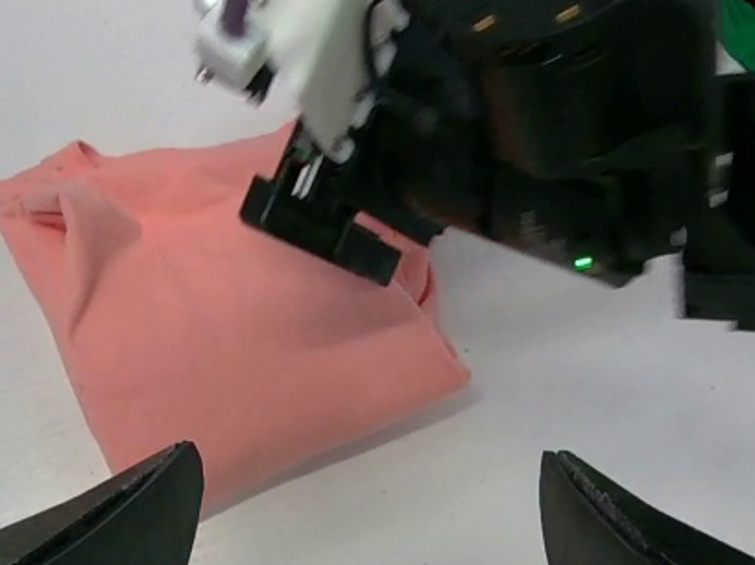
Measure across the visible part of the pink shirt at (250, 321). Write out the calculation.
Real size ≈ 21.0 cm
Opposite edges: (167, 147), (317, 460)
Apparent size = √((317 - 167)² + (460 - 147)²) = 347 px
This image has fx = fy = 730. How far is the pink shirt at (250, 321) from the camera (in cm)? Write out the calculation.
Depth = focal length · real size / apparent size = 730 · 21.0 / 347 = 44.2 cm
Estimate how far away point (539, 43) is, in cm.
18.0
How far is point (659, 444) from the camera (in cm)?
49.3
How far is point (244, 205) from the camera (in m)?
0.294
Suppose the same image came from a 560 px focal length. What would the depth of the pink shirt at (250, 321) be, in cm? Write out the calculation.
Depth = focal length · real size / apparent size = 560 · 21.0 / 347 = 33.9 cm
